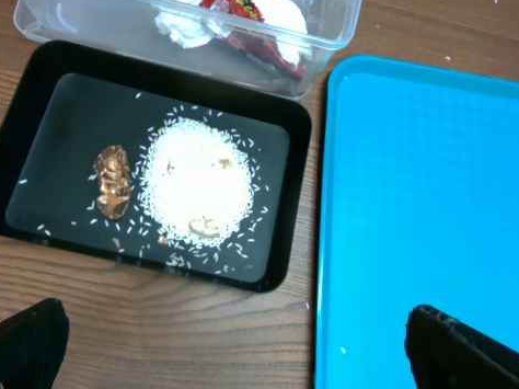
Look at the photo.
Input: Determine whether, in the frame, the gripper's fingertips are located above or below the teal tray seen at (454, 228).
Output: Below.
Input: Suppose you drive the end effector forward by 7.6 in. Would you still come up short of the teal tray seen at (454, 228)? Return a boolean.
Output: True
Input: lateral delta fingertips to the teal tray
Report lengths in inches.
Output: 9.1 in to the right.
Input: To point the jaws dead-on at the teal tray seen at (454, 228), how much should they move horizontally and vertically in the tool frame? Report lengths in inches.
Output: 9.1 in to the right, 5.1 in down.
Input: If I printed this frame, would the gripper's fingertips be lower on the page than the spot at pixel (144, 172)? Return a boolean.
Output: True.
